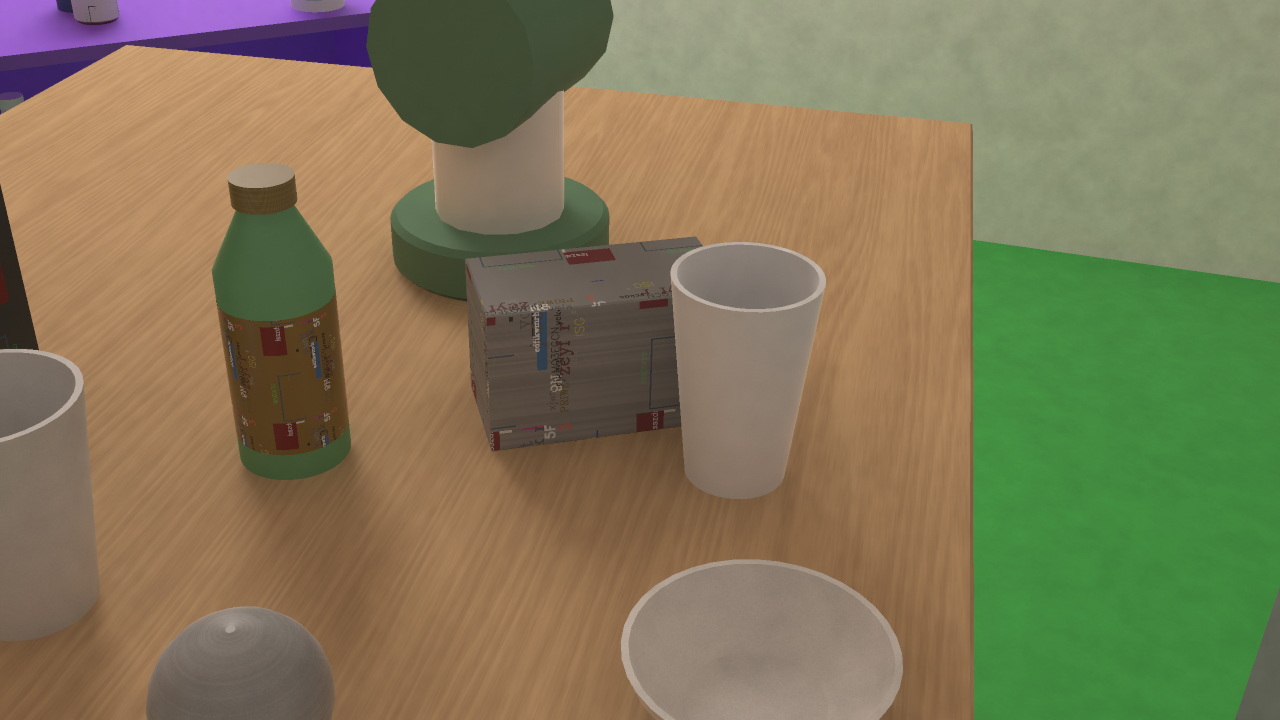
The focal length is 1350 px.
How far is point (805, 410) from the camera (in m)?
0.74
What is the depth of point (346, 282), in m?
0.86
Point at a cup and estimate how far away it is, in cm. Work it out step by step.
Position in the image: (742, 360)
Edges: (745, 242), (763, 494)
Apparent span = √((763 − 745)² + (494 − 242)²) = 253 px
Actual span ≈ 12.5 cm
Distance = focal length × actual span ÷ apparent span = 1350 × 12.5 ÷ 253 = 66.7 cm
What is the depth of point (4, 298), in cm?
66.0
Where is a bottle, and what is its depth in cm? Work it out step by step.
Position in the image: (280, 331)
Edges: (256, 163), (303, 477)
Apparent span = √((303 − 256)² + (477 − 163)²) = 317 px
Actual span ≈ 15.7 cm
Distance = focal length × actual span ÷ apparent span = 1350 × 15.7 ÷ 317 = 66.9 cm
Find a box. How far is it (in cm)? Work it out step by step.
Position in the image: (574, 342)
Edges: (580, 248), (598, 436)
Apparent span = √((598 − 580)² + (436 − 248)²) = 189 px
Actual span ≈ 10.0 cm
Distance = focal length × actual span ÷ apparent span = 1350 × 10.0 ÷ 189 = 71.4 cm
